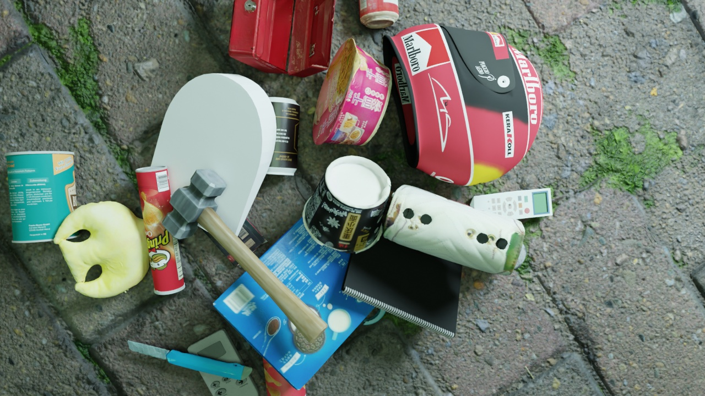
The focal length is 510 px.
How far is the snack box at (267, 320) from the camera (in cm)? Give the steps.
Opposite edges: (253, 348), (349, 254)
True span across the view ≈ 22.6 cm
Span in the image = √((349 - 253)² + (348 - 254)²) = 134 px
Depth = focal length × true span / span in the image = 510 × 22.6 / 134 = 86.0 cm
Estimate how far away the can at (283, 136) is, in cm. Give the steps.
Opposite edges: (284, 97), (282, 175)
True span across the view ≈ 13.4 cm
Span in the image = √((284 - 282)² + (175 - 97)²) = 78 px
Depth = focal length × true span / span in the image = 510 × 13.4 / 78 = 87.6 cm
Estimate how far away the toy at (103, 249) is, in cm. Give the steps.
Opposite edges: (101, 201), (101, 298)
True span across the view ≈ 16.4 cm
Span in the image = 298 - 201 = 97 px
Depth = focal length × true span / span in the image = 510 × 16.4 / 97 = 86.2 cm
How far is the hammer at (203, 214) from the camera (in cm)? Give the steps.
Opposite edges: (181, 188), (313, 342)
True span across the view ≈ 31.7 cm
Span in the image = √((313 - 181)² + (342 - 188)²) = 203 px
Depth = focal length × true span / span in the image = 510 × 31.7 / 203 = 79.6 cm
